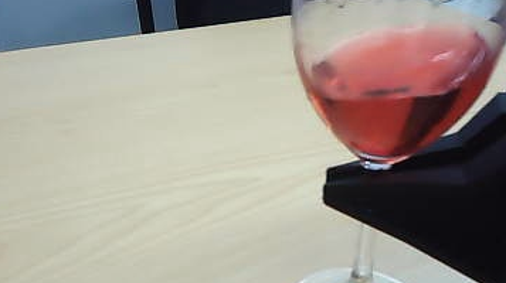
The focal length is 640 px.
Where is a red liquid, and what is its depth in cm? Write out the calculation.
Position in the image: (389, 89)
Endpoints: (331, 129), (477, 33)
Size in the image = √((477 − 331)² + (129 − 33)²) = 175 px
Physical size ≈ 5.9 cm
Distance from the camera = focal length × physical size ÷ size in the image = 640 × 5.9 ÷ 175 = 21.6 cm
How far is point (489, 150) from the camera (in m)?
0.256
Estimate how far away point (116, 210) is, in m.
0.431
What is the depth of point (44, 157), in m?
0.490
